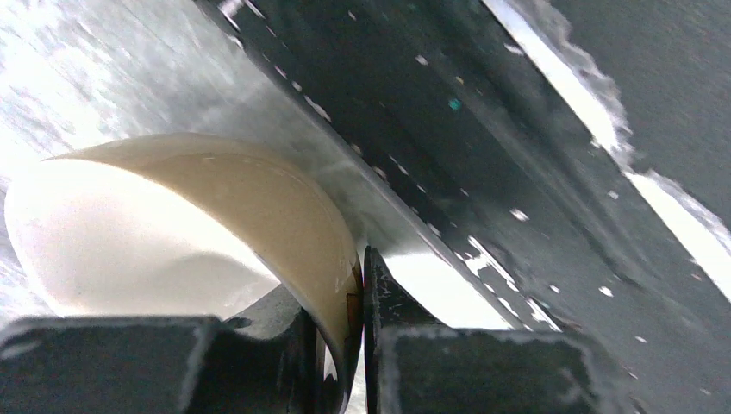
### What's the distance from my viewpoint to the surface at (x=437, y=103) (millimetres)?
Approximately 113 mm.

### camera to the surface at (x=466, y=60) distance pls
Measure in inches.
About 4.1 in.

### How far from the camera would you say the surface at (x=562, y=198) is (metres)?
It's about 0.114 m away.

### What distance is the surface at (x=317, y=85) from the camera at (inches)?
Looks like 4.9 in.

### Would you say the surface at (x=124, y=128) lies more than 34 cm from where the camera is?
No.

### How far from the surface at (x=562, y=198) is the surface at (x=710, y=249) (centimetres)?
About 4.3 cm.

